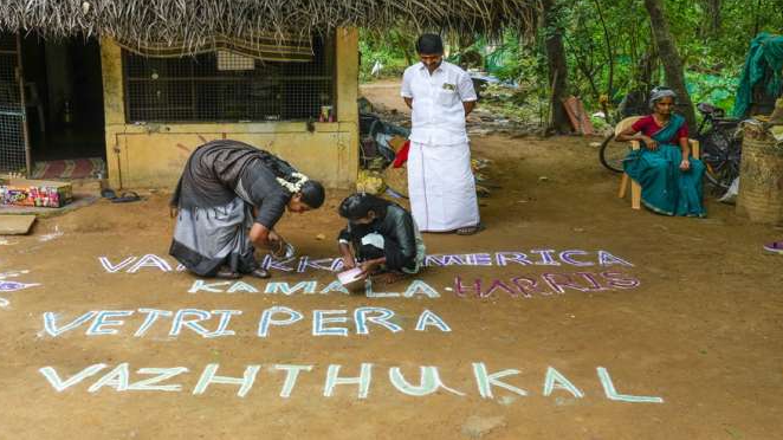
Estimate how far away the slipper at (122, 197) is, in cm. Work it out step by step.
Edges: (108, 198), (141, 198)
Physical span parallel to the image plane ≈ 35.1 cm
Apparent span = 141 − 108 = 33 px
Focal length ≈ 700 px
Distance from the camera = focal length × physical span / apparent span = 700 × 35.1 / 33 = 744.5 cm
